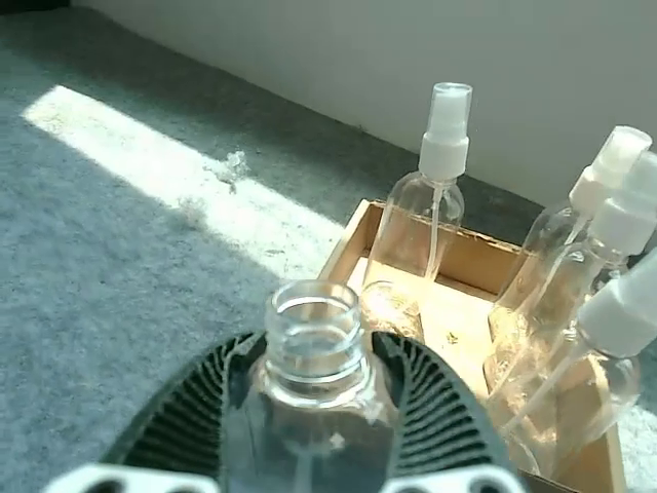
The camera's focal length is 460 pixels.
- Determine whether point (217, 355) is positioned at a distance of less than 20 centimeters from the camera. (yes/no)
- yes
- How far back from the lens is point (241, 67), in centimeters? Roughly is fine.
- 53 centimeters
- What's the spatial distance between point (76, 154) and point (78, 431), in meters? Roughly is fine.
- 0.24 meters
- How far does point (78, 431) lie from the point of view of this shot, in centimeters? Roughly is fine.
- 20 centimeters
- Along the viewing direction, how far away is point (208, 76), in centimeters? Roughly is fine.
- 52 centimeters
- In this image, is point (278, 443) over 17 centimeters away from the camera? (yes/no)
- no
